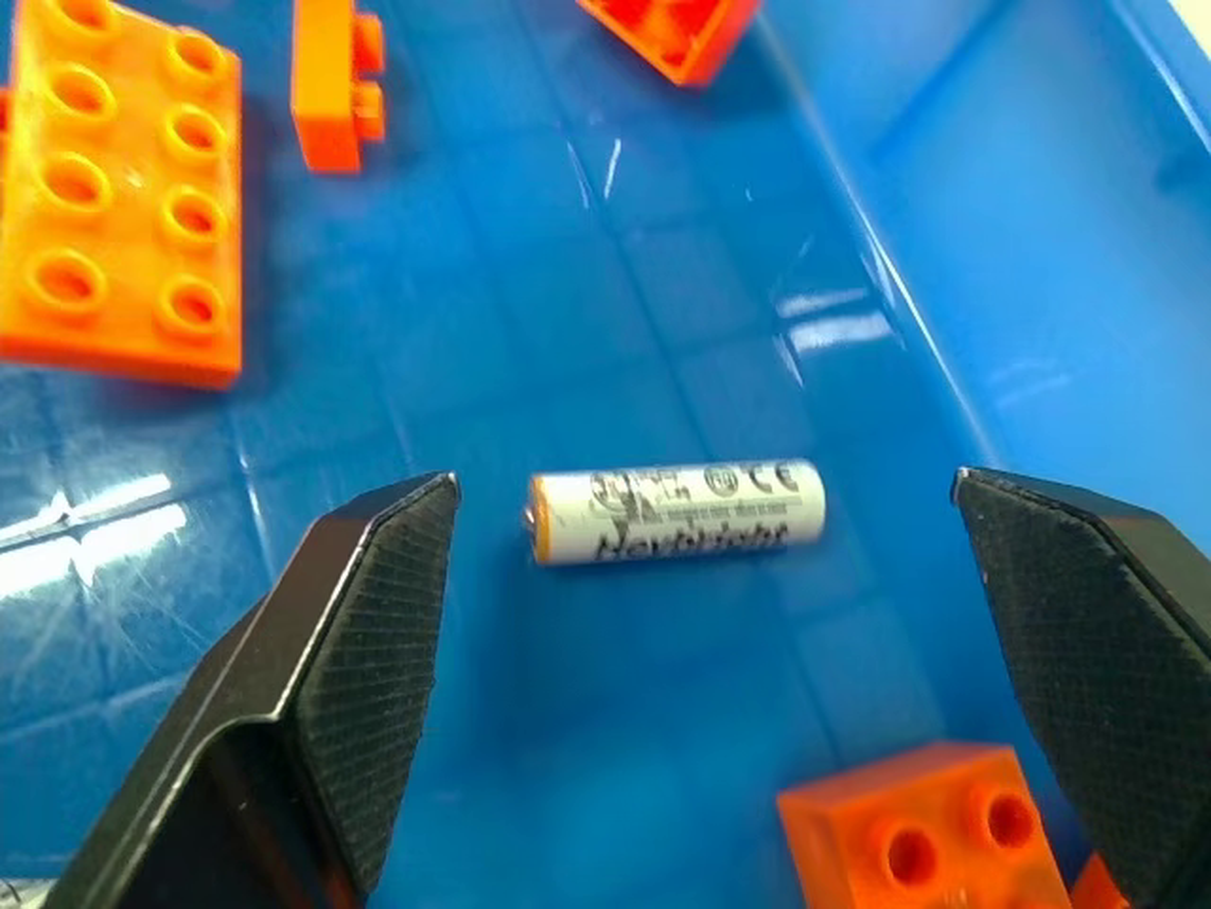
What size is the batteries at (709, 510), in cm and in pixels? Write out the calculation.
Physical size ≈ 4.9 cm
Edge pixels: (529, 521), (825, 503)
Size in pixels = √((825 - 529)² + (521 - 503)²) = 297 px
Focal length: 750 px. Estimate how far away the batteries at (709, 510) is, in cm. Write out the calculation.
Distance = focal length · physical size / size in pixels = 750 · 4.9 / 297 = 12.4 cm
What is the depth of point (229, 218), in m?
0.116
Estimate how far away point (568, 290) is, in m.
0.139
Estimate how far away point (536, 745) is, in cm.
10.9
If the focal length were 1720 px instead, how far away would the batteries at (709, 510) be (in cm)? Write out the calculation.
Distance = focal length · physical size / size in pixels = 1720 · 4.9 / 297 = 28.4 cm
